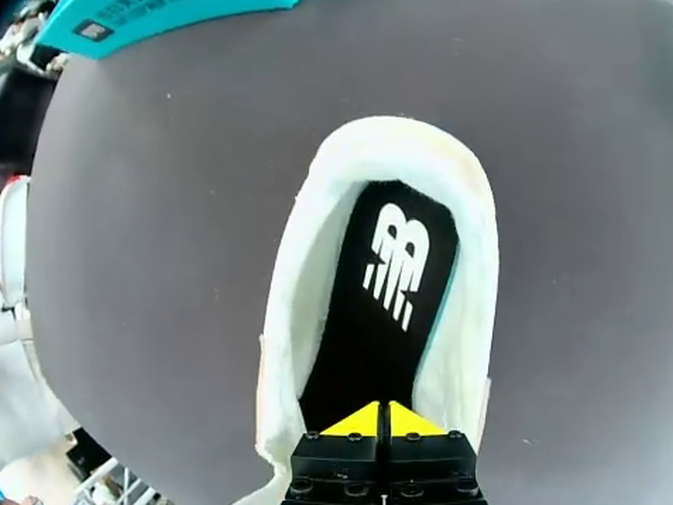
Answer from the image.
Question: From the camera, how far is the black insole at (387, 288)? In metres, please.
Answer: Somewhere near 0.133 m.

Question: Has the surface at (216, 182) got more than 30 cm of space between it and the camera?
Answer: No.

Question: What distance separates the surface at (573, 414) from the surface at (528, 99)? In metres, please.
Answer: I'd say 0.243 m.

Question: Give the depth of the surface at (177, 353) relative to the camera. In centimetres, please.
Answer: Maybe 23.7 cm.

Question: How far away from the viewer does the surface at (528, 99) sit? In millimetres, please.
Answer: Roughly 152 mm from the viewpoint.

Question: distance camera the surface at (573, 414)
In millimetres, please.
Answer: About 153 mm.

